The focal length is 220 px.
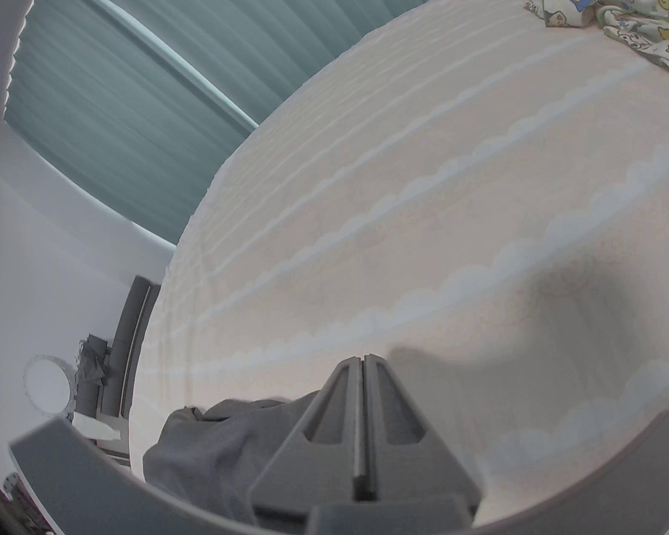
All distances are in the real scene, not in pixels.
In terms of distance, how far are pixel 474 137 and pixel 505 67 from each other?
11.4cm

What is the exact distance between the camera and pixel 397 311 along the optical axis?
0.114 m

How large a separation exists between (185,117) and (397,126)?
5.378 feet

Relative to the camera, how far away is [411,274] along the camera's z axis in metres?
0.117

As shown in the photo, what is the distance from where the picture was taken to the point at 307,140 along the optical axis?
33.1 centimetres

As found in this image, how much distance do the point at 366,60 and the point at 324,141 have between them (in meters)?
0.348

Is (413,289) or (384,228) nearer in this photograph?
(413,289)

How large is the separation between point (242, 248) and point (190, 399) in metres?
0.210

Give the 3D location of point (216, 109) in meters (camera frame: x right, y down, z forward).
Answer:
(-0.783, -0.979, 1.114)

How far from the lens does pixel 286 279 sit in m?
0.194

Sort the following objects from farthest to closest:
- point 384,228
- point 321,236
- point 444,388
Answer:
1. point 321,236
2. point 384,228
3. point 444,388

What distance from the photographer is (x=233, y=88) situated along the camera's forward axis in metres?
1.019

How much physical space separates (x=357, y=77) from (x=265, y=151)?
0.286 meters

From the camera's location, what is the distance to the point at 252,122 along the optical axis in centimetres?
120.8

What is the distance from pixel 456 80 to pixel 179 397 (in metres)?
0.523

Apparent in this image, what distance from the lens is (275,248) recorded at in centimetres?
23.2

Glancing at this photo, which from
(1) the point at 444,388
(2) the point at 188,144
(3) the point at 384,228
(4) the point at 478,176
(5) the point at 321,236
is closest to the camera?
(1) the point at 444,388

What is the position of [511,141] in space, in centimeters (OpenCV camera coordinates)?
(11.1, -7.8, 9.9)

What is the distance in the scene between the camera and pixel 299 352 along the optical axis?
0.149 m

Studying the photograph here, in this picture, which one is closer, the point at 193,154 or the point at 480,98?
the point at 480,98

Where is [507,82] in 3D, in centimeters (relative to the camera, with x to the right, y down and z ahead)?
(14.4, -15.5, 11.2)

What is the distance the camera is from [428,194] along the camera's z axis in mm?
129

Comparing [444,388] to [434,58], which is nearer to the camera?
[444,388]
